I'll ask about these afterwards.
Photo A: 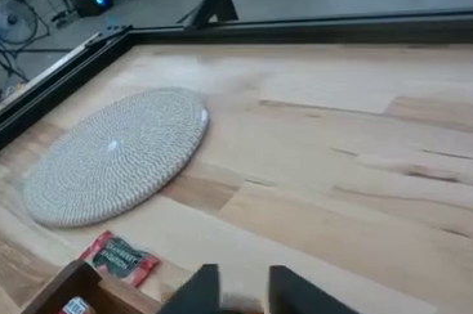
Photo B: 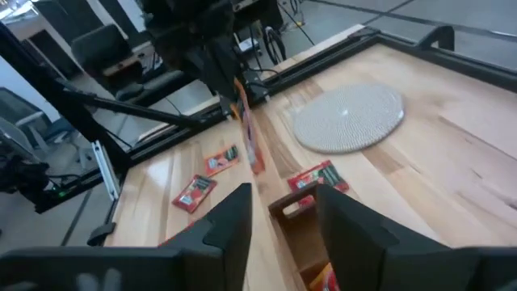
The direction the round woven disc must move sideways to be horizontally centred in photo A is right.
